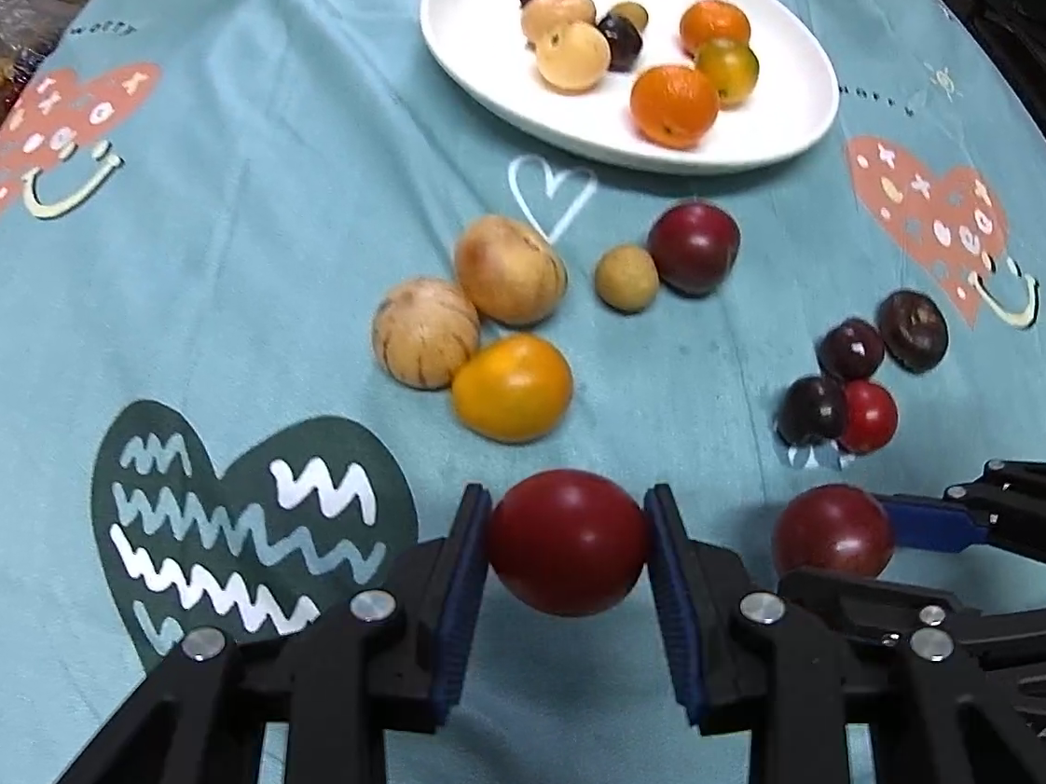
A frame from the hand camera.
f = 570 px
Give your best guess for how wide the small yellow fruit located at 624,272 is.
roughly 2.6 centimetres

Need the closer of the white plate located at 469,7 and the small yellow fruit located at 624,272 to the camera.
The small yellow fruit, by the look of it.

